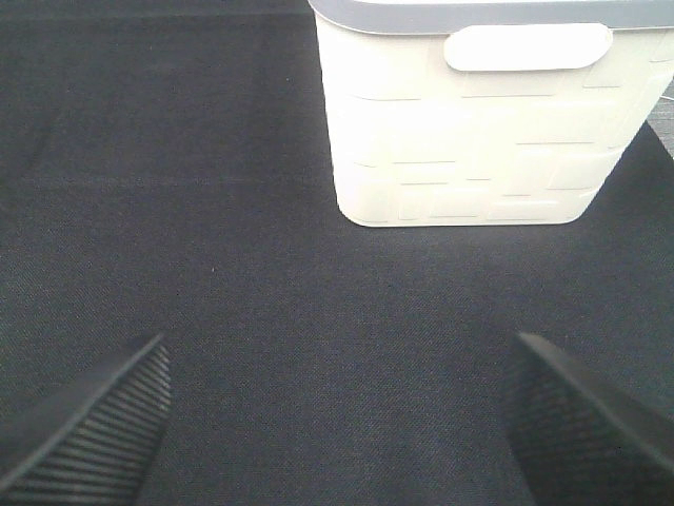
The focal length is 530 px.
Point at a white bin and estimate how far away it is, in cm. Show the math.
Location: (473, 127)
Endpoints: (326, 113), (649, 113)
Size in the image = 649 - 326 = 323 px
Actual size ≈ 21.2 cm
Depth = focal length * actual size / size in the image = 530 * 21.2 / 323 = 34.8 cm
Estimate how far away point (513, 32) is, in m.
0.29
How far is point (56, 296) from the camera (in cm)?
41.6
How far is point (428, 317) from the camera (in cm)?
40.7
